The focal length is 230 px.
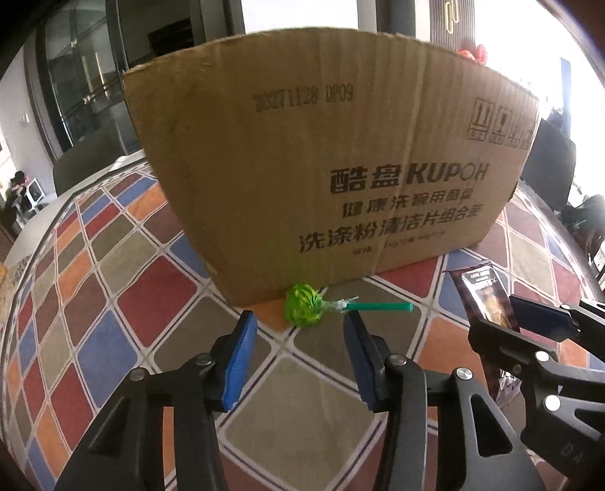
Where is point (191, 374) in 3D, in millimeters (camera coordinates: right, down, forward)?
(-37, 40, 66)

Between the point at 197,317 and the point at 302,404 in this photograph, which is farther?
the point at 197,317

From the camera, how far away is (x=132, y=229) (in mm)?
229

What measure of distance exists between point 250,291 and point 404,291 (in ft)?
0.35

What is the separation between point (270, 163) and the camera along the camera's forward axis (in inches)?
3.03

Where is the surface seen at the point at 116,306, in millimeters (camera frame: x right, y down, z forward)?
(-167, 45, 161)

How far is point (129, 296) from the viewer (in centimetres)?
16.6

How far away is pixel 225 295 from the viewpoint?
0.454 feet

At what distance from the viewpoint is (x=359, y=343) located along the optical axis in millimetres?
90

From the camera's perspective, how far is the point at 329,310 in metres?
0.15

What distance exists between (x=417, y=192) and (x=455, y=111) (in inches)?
1.83

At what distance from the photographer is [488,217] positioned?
138 mm

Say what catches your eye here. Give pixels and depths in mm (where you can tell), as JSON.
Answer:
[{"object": "brown KUPOH cardboard box", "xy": [329, 162], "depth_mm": 82}, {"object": "packet", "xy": [486, 295]}, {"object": "green lollipop", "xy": [303, 305], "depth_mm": 129}]

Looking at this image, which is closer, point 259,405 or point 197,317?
point 259,405

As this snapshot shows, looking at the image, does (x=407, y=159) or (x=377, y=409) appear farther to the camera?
(x=407, y=159)

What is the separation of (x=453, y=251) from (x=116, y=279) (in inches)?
12.57

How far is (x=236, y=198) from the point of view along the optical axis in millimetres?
85

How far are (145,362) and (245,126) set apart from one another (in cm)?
16.5
